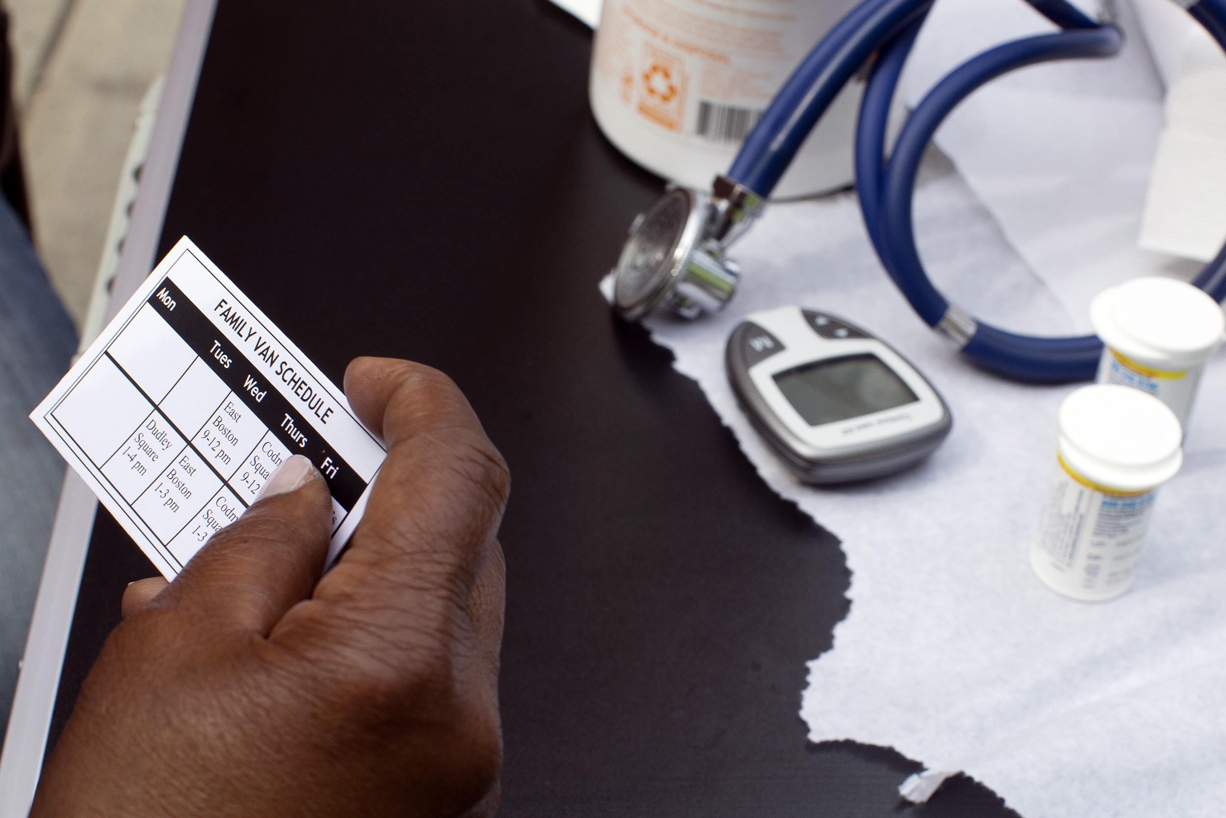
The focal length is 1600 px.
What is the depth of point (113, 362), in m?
0.342
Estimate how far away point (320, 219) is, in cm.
51.1
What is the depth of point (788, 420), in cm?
43.8
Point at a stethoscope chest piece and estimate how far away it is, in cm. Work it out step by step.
Pixel: (683, 253)
Edge pixels: (622, 317), (744, 192)
Span in pixels = sqrt((744 - 622)**2 + (317 - 192)**2) = 175 px
True span ~ 5.1 cm
Depth = focal length * true span / span in pixels = 1600 * 5.1 / 175 = 46.6 cm
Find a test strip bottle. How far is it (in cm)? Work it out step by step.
Pixel: (1104, 489)
Edge pixels: (1072, 597), (1133, 389)
Span in pixels = sqrt((1133 - 1072)**2 + (597 - 389)**2) = 217 px
True span ~ 5.3 cm
Depth = focal length * true span / span in pixels = 1600 * 5.3 / 217 = 39.1 cm
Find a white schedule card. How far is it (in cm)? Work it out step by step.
Pixel: (200, 413)
Edge pixels: (72, 367), (374, 475)
Span in pixels = sqrt((374 - 72)**2 + (475 - 367)**2) = 321 px
True span ~ 6.8 cm
Depth = focal length * true span / span in pixels = 1600 * 6.8 / 321 = 33.9 cm
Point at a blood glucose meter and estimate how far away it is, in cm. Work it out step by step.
Pixel: (831, 395)
Edge pixels: (728, 339), (932, 449)
Span in pixels = sqrt((932 - 728)**2 + (449 - 339)**2) = 232 px
True span ~ 6.4 cm
Depth = focal length * true span / span in pixels = 1600 * 6.4 / 232 = 44.1 cm
